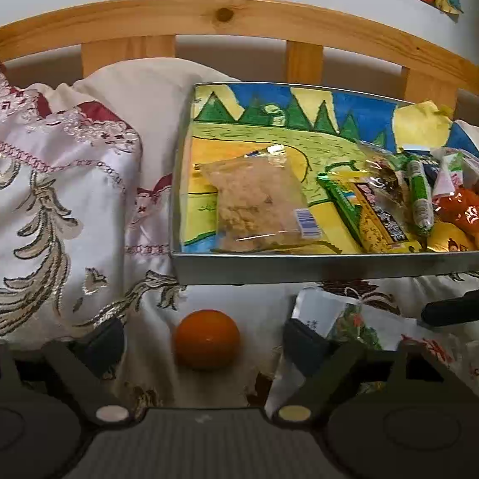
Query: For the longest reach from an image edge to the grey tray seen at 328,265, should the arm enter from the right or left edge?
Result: Left.
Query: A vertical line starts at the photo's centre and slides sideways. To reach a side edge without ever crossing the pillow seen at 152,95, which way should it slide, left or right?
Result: Right.
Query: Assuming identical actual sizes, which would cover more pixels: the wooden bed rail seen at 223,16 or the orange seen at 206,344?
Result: The orange.
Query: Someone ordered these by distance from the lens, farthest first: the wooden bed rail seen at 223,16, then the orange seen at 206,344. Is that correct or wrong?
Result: Correct.
